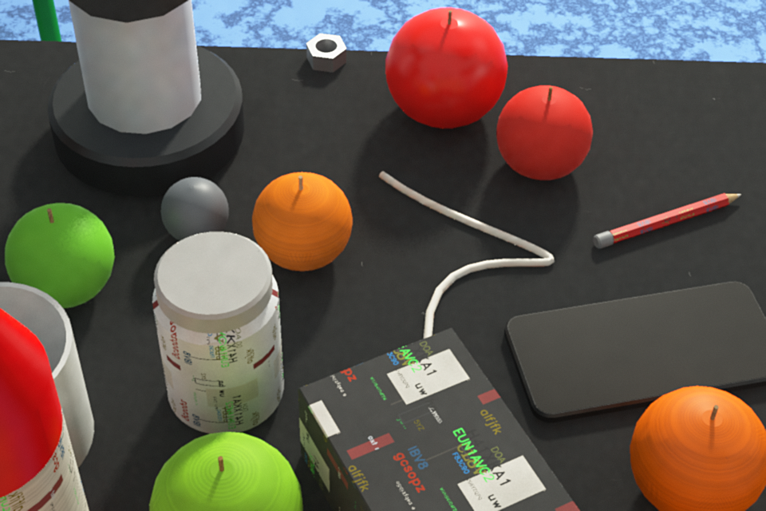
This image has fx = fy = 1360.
From the camera's viewpoint, is the nut near x=326, y=53 closer in than the surface at x=428, y=431? True or false?
Answer:
false
distance camera the pencil near x=663, y=219
Tell me briefly.
Answer:
About 88.7 centimeters from the camera.
how far between the pencil near x=663, y=219 and the nut near x=326, y=53
Tell me briefly.
Answer:
About 27.4 centimeters, straight-line.
Estimate how far the surface at x=428, y=431 lies from the phone near x=637, y=350 in the physical scene. Tell me briefly.
Answer:
Just about 17.2 centimeters.
Does the phone near x=637, y=350 sit beyond the 200 centimeters mark from the camera? True or false?
Answer:
false
Q: distance between the surface at x=377, y=184 and the surface at x=232, y=50? Tell me briefly.
Answer:
Around 17.5 centimeters, point to point.
